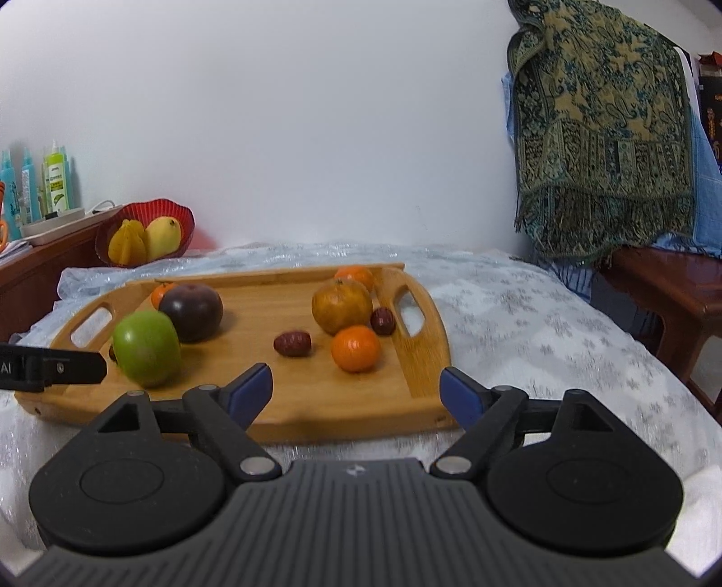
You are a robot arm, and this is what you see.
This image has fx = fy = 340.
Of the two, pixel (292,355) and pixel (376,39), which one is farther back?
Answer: pixel (376,39)
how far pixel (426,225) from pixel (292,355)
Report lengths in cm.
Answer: about 53.2 centimeters
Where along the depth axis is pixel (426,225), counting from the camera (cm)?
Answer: about 71.7 centimeters
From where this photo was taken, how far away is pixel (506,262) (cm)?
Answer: about 54.0 centimeters
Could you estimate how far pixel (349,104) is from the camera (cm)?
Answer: about 61.8 centimeters
